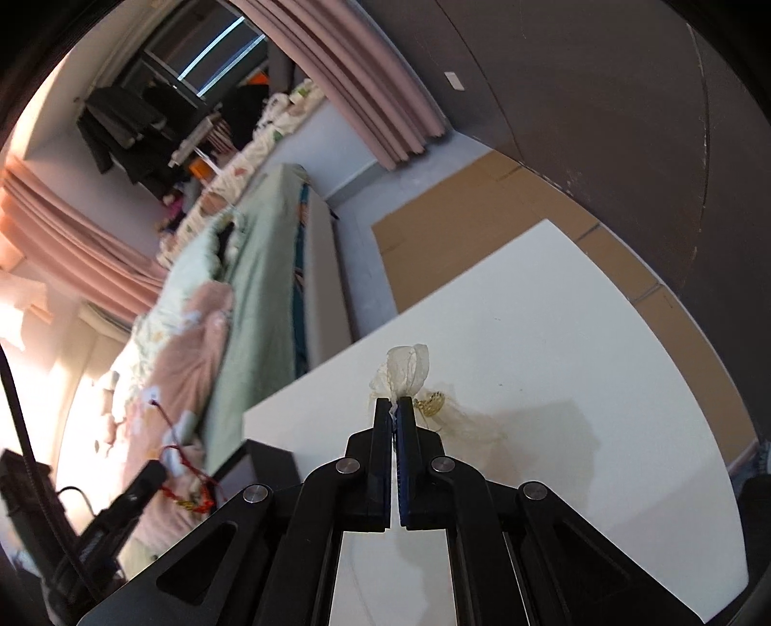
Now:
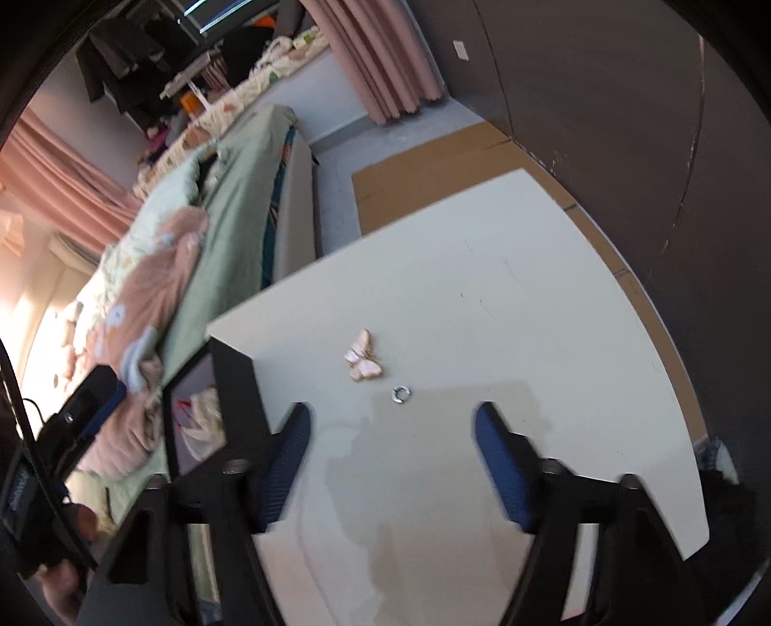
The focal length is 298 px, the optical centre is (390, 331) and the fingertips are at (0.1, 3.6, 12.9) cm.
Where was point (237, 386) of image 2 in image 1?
[279, 479]
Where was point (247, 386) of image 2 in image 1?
[289, 478]
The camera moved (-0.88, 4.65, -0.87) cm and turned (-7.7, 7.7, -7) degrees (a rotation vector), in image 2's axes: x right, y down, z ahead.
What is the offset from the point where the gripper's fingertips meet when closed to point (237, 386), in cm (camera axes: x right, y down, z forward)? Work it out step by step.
In image 1: (279, 479)
Lens distortion: too large to triangulate
Depth ≈ 24.0 cm
Right of the camera ≈ -13.7 cm
Down from the camera ≈ 5.0 cm
Offset = (right, down, depth) − fingertips = (-13.7, 5.0, 24.0) − (0.1, 3.6, 12.9) = (-13.8, 1.4, 11.1) cm
Would the fingertips close on that exact spot? no
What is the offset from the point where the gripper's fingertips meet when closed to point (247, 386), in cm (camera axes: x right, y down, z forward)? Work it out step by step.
In image 1: (289, 478)
Lens distortion: too large to triangulate
Depth ≈ 25.5 cm
Right of the camera ≈ -13.4 cm
Down from the camera ≈ 5.2 cm
Offset = (right, down, depth) − fingertips = (-13.4, 5.2, 25.5) − (0.1, 3.6, 12.9) = (-13.5, 1.6, 12.6) cm
Would the fingertips close on that exact spot? no
